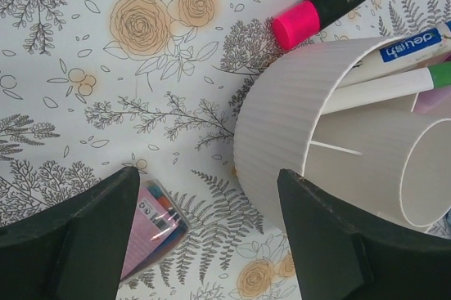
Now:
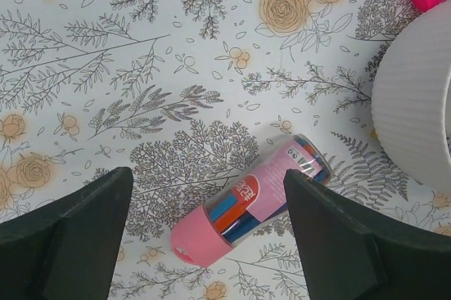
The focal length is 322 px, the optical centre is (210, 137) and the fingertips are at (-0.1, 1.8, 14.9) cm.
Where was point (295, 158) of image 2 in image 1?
[148, 215]
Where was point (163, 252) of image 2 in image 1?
out of view
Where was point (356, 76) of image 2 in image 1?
[220, 110]
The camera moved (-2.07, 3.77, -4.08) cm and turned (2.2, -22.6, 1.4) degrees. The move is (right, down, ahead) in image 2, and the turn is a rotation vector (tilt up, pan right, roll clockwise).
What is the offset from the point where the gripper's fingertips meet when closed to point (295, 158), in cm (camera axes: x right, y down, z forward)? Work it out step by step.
Match in image 1: (148, 215)
Lens distortion: small
Corrected for the turn = (148, 215) rotated by (-2.2, 22.6, -1.4) degrees = (279, 229)
Disparity in y = 229 - 158 = 71 px
Pixels from centre = 229 - 137 = 92 px
Depth = (focal length × move down - pixels from centre × move ahead) / disparity = (322 × 3.77 - 92 × (-4.08)) / 71 = (1213.94 - (-375.36)) / 71 = 1589.3 / 71 = 22.4 cm
Right of the camera = (x - centre x) × depth / focal length = (295 - 210) × 22.4 / 322 = 5.9 cm
Down from the camera = (y - centre y) × depth / focal length = (158 - 137) × 22.4 / 322 = 1.5 cm
From the fingertips = (right, down, depth) - fingertips = (5.9, 1.5, 22.4) - (-0.1, 1.8, 14.9) = (6.0, -0.3, 7.5) cm
If I closed now, would that point be between the fingertips? no
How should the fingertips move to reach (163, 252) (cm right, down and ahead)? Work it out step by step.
Match in image 1: out of view, so can't triangulate
Depth by eye ≈ 27.8 cm
Right of the camera ≈ -4.1 cm
Down from the camera ≈ 10.1 cm
From the fingertips = (right, down, depth) - fingertips = (-4.1, 10.1, 27.8) - (-0.1, 1.8, 14.9) = (-4.0, 8.3, 12.9) cm
If I closed now, would that point be between the fingertips? no
